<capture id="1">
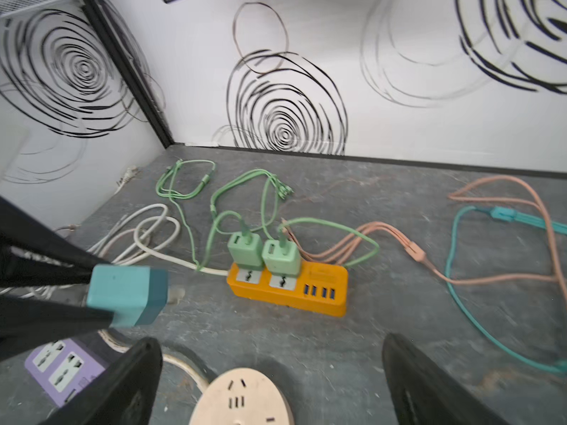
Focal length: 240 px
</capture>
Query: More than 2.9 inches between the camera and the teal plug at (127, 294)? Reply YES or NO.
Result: YES
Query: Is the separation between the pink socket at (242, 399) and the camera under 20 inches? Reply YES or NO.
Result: YES
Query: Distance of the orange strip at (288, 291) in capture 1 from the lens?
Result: Maybe 11.7 inches.
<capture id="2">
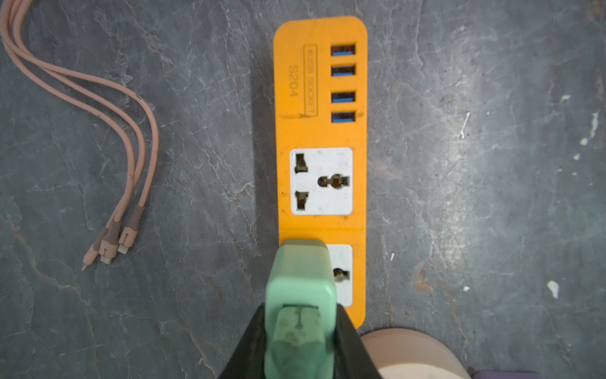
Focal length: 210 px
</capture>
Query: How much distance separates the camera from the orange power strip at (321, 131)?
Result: Estimated at 4.5 inches.
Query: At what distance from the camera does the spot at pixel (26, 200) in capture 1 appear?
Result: The spot at pixel (26, 200) in capture 1 sits about 19.9 inches away.
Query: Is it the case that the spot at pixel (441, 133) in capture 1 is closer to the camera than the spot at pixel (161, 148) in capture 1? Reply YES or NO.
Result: YES
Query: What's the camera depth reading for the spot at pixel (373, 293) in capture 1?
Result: About 12.0 inches.
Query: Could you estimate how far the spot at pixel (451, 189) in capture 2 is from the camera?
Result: It's 5.5 inches away.
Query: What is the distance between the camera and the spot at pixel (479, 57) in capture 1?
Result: Its depth is about 13.8 inches.
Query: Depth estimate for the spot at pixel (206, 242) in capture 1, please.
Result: Approximately 16.7 inches.
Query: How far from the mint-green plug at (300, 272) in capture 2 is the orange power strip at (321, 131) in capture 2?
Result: Close to 2.7 inches.
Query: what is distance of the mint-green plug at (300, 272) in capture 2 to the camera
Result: About 3.1 inches.
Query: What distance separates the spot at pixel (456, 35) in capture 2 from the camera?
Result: The depth is 5.1 inches.
